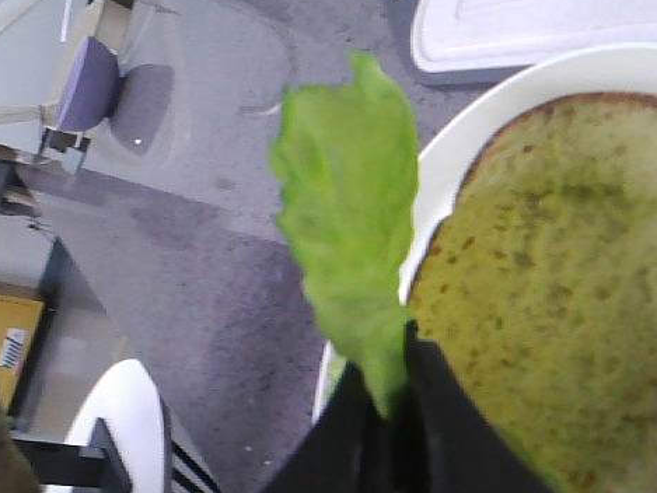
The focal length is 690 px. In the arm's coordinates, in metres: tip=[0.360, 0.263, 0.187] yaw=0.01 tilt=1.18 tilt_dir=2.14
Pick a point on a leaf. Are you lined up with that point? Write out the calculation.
Leaf: at (345, 199)
Where the gripper would land if it went straight down: (601, 440)
Offset right in the picture ~ 0.018 m (as if seen from straight overhead; perspective puts the point's pixel left of the landing spot)
Offset up in the picture ~ 0.022 m
Picture right, in the arm's axes = (cos(yaw), sin(yaw)) = (cos(0.01), sin(0.01)) = (1.000, 0.010)
Picture up, in the arm's axes = (-sin(yaw), cos(yaw)) = (-0.010, 1.000)
Move = offset right * picture right + offset up * picture up = 0.018 * (1.000, 0.010) + 0.022 * (-0.010, 1.000) = (0.018, 0.022) m
Goal = tip + move = (0.360, 0.263) + (0.018, 0.022) = (0.378, 0.285) m
Distance to move = sqrt(0.018**2 + 0.022**2) = 0.028 m
Lined up (within 0.02 m)? 0.028 >= 0.02, so no
